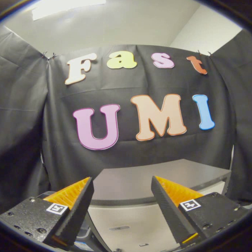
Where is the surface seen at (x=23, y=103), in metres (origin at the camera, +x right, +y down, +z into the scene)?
(-0.567, -0.149, 0.467)

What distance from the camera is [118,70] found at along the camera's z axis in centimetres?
59.2

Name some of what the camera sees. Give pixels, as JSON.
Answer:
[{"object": "nearby washing machine", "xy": [164, 176]}]

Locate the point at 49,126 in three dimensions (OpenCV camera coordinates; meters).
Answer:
(-0.409, -0.001, 0.541)

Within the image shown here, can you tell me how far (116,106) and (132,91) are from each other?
4.80 inches

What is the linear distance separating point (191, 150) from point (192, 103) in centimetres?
29.2

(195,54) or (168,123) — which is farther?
(195,54)

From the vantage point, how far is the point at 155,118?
21.01 inches

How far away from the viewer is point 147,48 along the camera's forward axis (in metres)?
0.639

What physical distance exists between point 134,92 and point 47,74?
0.575 m

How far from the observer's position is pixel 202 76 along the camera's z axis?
63.7 centimetres

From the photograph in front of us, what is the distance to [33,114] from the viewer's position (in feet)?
1.692

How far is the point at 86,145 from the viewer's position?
53.0cm

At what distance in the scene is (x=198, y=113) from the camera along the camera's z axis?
1.899 ft

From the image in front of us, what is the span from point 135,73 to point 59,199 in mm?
660

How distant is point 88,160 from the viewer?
1.725ft
